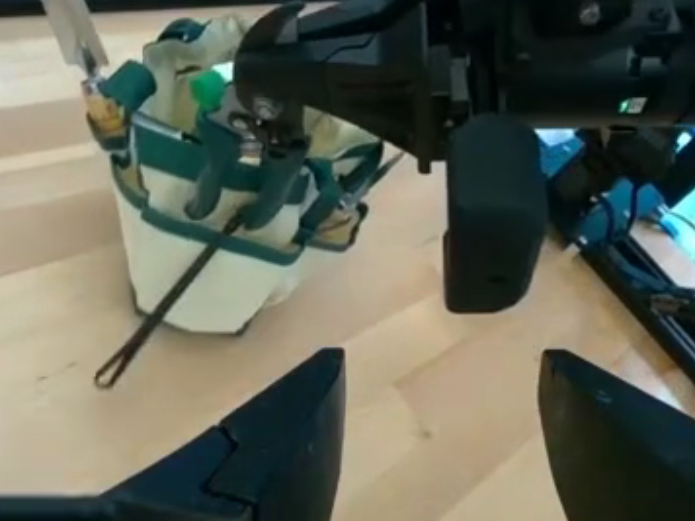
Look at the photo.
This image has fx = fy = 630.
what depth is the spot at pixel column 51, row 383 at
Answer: Approx. 0.380 m.
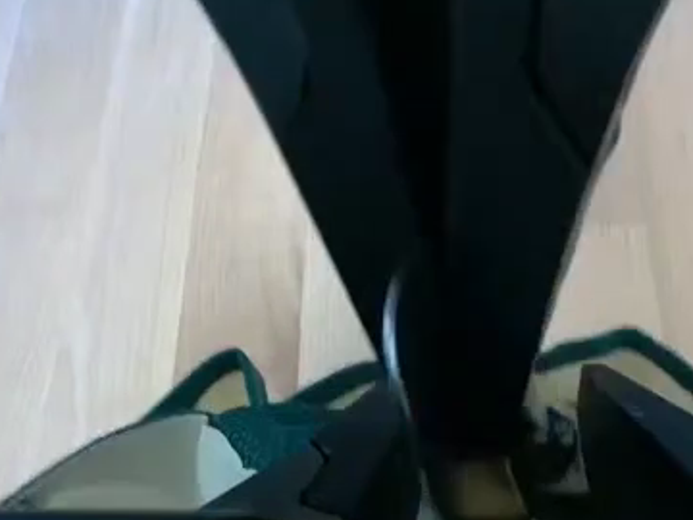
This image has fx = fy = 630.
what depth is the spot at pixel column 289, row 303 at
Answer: Approx. 0.251 m.
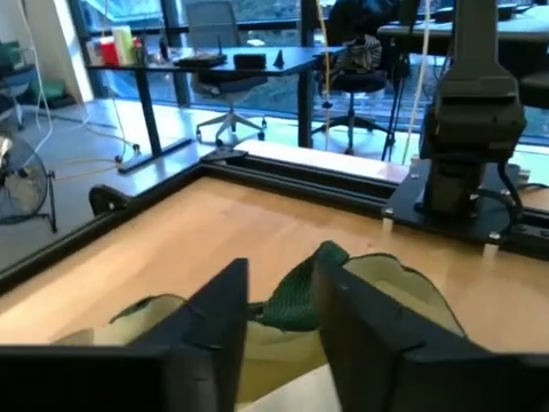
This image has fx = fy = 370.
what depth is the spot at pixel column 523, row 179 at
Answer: Approx. 0.532 m.
